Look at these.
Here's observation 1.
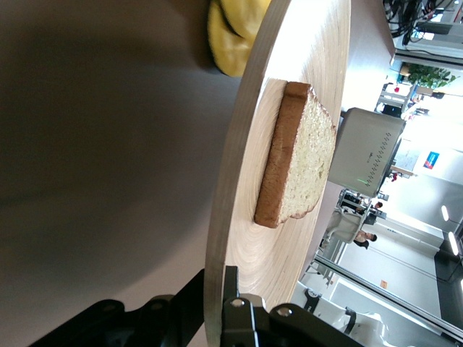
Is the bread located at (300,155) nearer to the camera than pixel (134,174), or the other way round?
bread located at (300,155)
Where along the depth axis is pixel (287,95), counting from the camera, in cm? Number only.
18.0
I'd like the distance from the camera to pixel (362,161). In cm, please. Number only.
83.1
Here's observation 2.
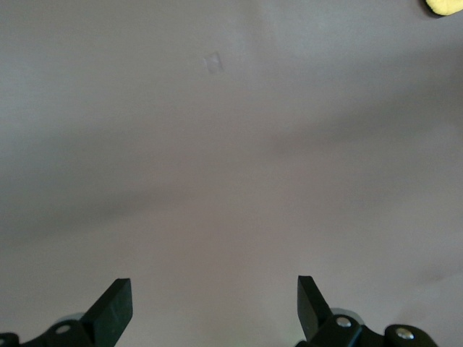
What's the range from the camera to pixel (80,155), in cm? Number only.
42.0
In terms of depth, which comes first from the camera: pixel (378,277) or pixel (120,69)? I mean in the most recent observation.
pixel (120,69)
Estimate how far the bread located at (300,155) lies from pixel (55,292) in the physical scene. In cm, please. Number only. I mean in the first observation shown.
22.1
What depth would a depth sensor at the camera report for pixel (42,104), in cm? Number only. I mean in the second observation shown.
39.0
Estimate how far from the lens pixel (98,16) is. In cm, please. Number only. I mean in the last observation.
37.0
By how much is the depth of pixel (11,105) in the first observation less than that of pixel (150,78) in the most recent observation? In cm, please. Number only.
25.3
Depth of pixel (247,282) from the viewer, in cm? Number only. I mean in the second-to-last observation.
21.9
